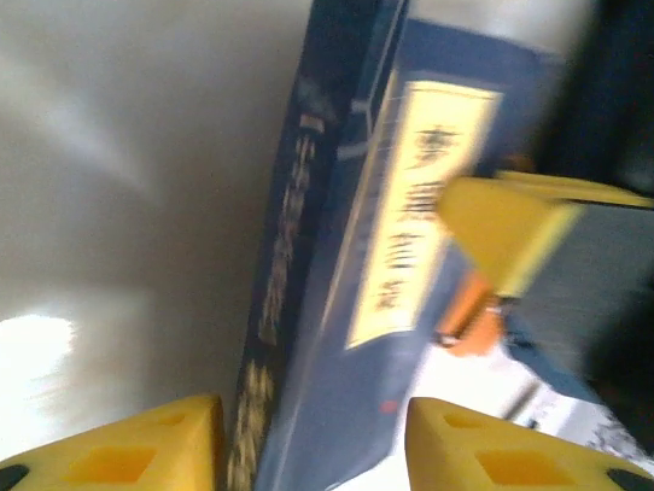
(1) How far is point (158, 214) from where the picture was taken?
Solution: It's 10.7 centimeters away.
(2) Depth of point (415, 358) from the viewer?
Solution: The camera is 19.4 centimeters from point (415, 358).
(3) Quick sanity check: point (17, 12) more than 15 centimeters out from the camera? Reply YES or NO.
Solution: NO
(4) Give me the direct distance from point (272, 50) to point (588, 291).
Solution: About 11.4 centimeters, straight-line.
